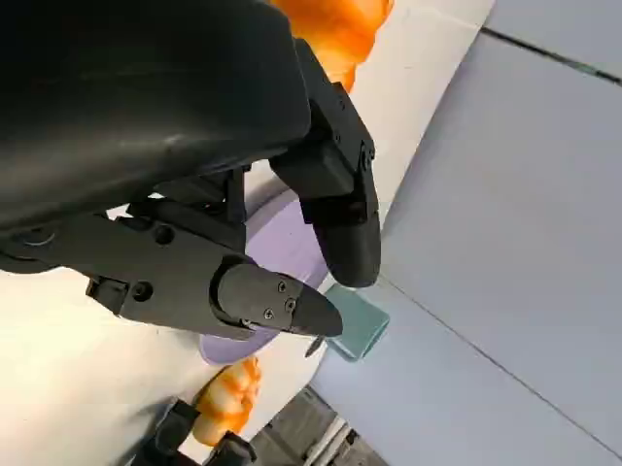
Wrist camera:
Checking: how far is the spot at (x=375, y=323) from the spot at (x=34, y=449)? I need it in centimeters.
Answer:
38.5 cm
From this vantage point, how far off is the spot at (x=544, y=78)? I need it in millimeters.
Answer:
444 mm
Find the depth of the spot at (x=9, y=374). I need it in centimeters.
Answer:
20.7 cm
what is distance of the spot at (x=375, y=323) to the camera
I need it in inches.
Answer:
20.8 in
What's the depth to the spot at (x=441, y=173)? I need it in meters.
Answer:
0.548 m
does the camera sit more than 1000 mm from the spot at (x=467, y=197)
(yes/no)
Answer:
no
